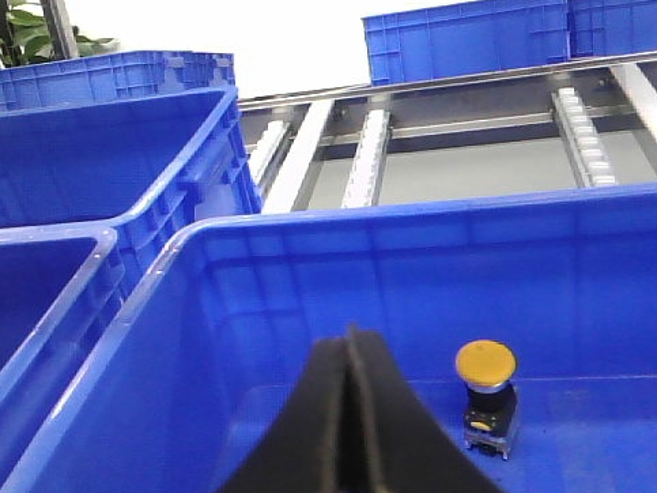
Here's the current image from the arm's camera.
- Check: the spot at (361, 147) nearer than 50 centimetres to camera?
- No
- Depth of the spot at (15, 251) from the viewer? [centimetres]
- About 53.7 centimetres.
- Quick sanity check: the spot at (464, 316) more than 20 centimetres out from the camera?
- Yes
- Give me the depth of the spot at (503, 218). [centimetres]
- Roughly 45.5 centimetres.
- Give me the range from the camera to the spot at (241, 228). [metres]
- Roughly 0.493 metres.
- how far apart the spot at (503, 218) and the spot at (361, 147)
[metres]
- roughly 0.568 metres
